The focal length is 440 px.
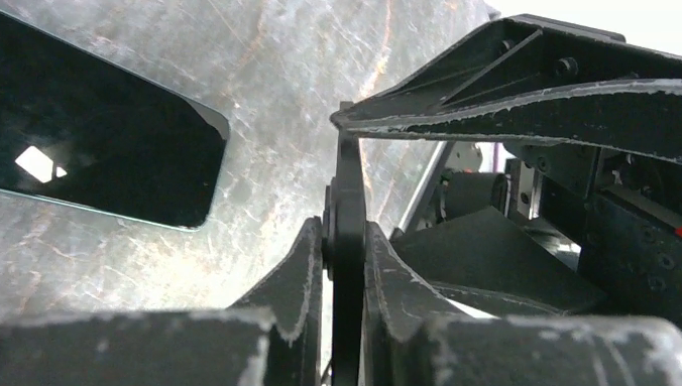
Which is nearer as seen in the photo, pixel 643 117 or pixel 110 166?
pixel 643 117

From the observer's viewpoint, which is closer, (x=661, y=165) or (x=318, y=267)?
(x=318, y=267)

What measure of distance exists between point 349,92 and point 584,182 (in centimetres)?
22.7

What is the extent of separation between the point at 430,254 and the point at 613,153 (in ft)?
0.27

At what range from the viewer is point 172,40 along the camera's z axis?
238mm

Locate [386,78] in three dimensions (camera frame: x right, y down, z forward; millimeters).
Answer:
(42, -105, 393)

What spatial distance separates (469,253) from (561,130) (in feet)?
0.27

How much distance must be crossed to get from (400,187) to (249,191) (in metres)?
0.17

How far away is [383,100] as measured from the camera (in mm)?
155

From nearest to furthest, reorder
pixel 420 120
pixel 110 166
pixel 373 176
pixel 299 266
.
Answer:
pixel 299 266 → pixel 420 120 → pixel 110 166 → pixel 373 176

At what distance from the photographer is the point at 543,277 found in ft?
0.58

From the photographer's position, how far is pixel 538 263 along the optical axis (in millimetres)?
184

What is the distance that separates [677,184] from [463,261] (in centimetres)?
8.3

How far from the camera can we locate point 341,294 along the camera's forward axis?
0.10m

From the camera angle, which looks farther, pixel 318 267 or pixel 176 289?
pixel 176 289

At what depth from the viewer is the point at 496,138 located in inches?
5.31

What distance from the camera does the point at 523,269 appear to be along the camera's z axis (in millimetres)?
182

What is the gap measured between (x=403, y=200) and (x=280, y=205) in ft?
0.51

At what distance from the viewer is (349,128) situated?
0.485 feet

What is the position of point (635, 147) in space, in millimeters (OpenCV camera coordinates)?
(79, -12, 114)

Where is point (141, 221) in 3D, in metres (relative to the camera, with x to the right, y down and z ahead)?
(-0.101, 0.014, 0.224)

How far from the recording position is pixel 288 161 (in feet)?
1.01

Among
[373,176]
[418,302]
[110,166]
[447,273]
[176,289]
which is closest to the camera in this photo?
[418,302]
